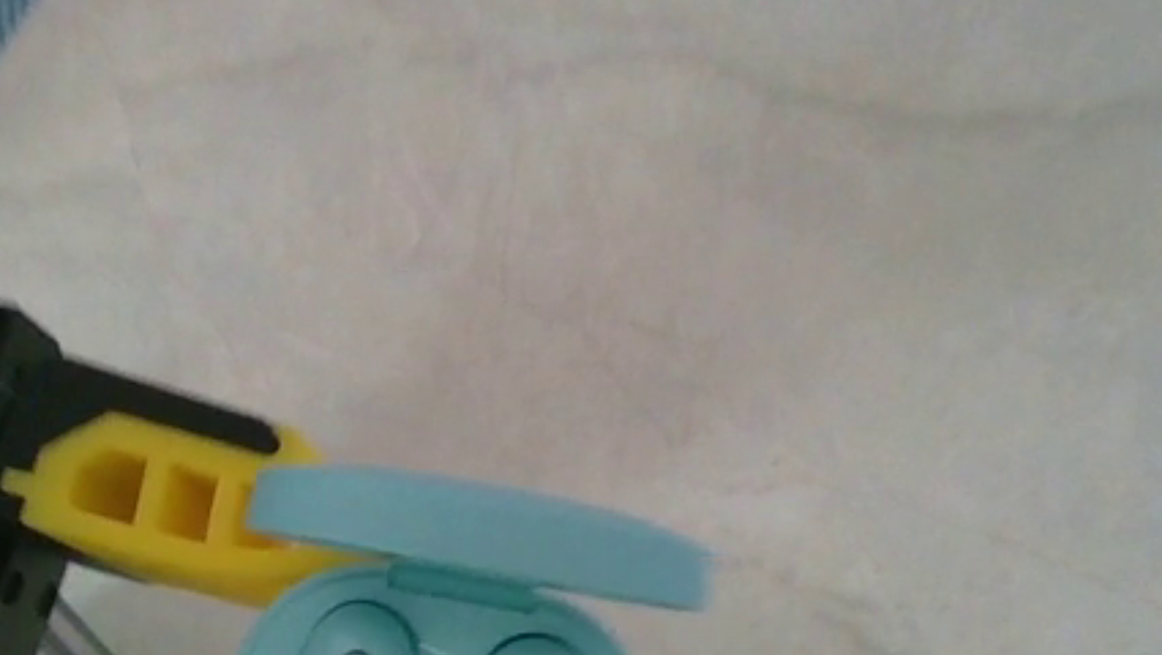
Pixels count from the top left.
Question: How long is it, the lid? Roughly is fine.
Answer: About 6 centimetres.

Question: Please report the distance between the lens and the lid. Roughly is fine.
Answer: About 12 centimetres.

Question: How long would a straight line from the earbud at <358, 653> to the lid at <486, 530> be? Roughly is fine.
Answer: About 4 centimetres.

